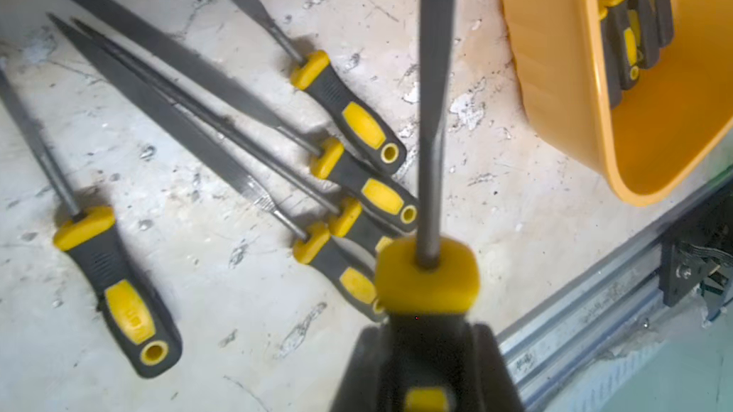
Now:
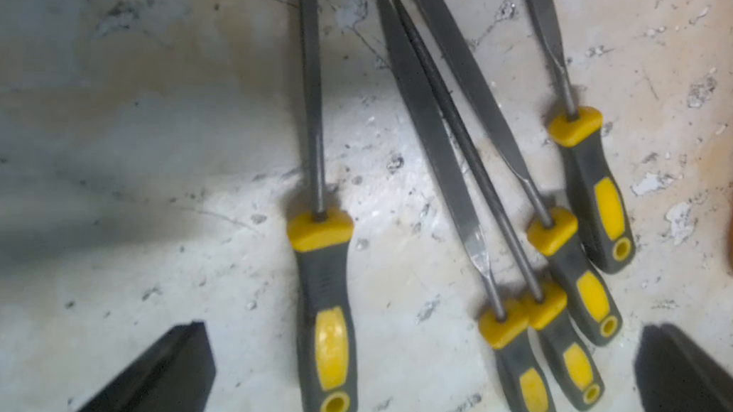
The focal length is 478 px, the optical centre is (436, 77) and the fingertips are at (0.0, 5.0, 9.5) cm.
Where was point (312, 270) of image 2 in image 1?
[85, 260]
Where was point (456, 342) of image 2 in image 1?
[280, 270]
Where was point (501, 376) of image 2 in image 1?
[332, 282]
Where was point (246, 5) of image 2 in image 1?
out of view
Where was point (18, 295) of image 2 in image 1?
out of view
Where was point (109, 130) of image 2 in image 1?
out of view
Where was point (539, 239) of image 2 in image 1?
[315, 168]
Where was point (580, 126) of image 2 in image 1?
[308, 70]
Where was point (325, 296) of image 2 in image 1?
[107, 276]
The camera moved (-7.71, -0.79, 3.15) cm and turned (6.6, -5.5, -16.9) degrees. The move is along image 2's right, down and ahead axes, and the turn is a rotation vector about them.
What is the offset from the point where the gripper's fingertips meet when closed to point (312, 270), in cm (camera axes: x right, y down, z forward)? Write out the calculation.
Match in image 1: (85, 260)
Lens distortion: small
With the camera's turn undone = (85, 260) rotated by (-6.6, 5.5, 16.9) degrees = (96, 208)
Shift in x = 96 - 312 = -216 px
Pixels from centre = 96 - 436 = -340 px
Depth = (focal length * move right - pixels from centre * move ahead) / shift = (478 * (-7.71) - (-340) * 3.15) / (-216) = (-3685.38 - (-1071)) / (-216) = -2614.38 / (-216) = 12.1 cm
Right of the camera ~ -3.1 cm
Down from the camera ~ 4.6 cm
From the fingertips = (right, down, depth) - fingertips = (-3.1, 4.6, 12.1) - (0.0, 5.0, 9.5) = (-3.1, -0.4, 2.6) cm
Between the fingers? no
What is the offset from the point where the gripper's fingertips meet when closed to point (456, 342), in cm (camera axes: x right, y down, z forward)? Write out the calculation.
Match in image 1: (280, 270)
Lens distortion: small
With the camera's turn undone = (280, 270) rotated by (-6.6, 5.5, 16.9) degrees = (265, 280)
Shift in x = 265 - 456 = -191 px
Pixels from centre = 265 - 436 = -171 px
Depth = (focal length * move right - pixels from centre * move ahead) / shift = (478 * (-7.71) - (-171) * 3.15) / (-191) = (-3685.38 - (-538.65)) / (-191) = -3146.73 / (-191) = 16.5 cm
Right of the camera ~ 0.7 cm
Down from the camera ~ 8.6 cm
From the fingertips = (right, down, depth) - fingertips = (0.7, 8.6, 16.5) - (0.0, 5.0, 9.5) = (0.7, 3.6, 7.0) cm
Between the fingers? no
